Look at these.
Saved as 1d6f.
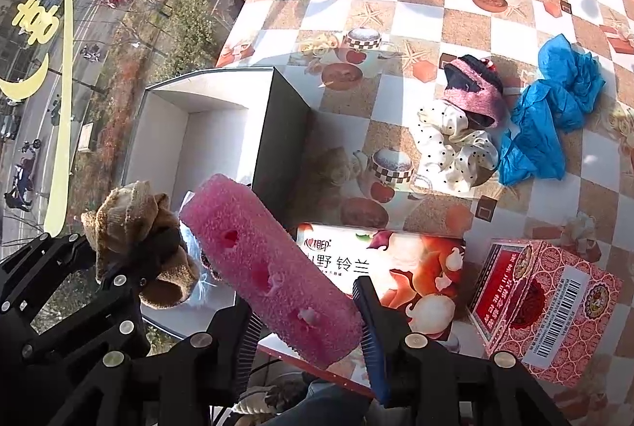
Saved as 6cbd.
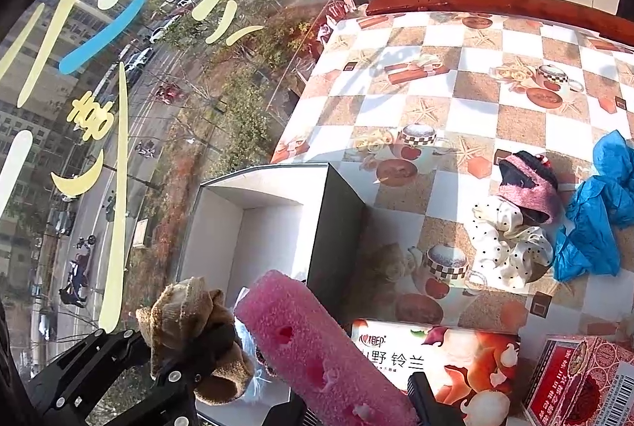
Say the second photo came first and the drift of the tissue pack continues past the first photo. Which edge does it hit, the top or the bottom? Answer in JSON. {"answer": "the top"}
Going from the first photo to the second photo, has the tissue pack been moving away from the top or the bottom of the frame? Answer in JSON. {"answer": "the top"}
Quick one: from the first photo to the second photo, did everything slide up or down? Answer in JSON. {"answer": "down"}
